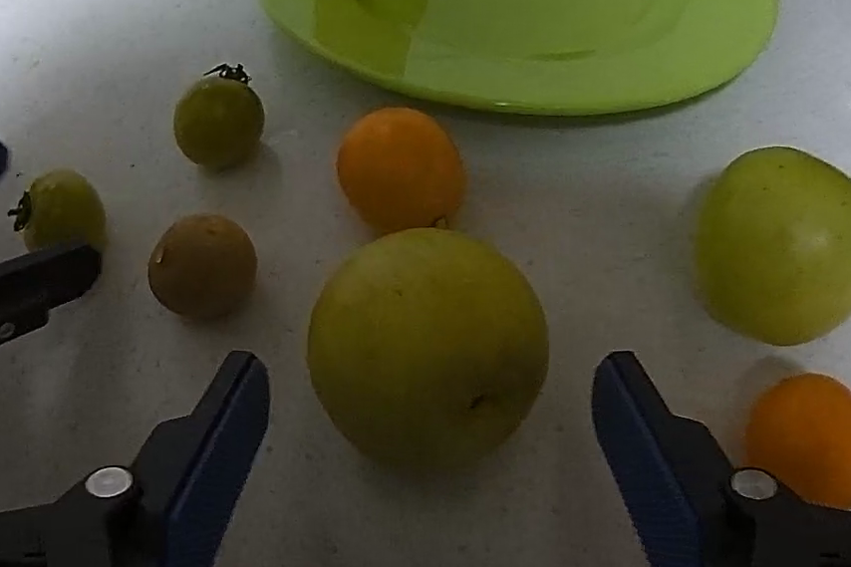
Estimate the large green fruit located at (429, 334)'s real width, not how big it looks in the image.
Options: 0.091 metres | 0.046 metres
0.046 metres
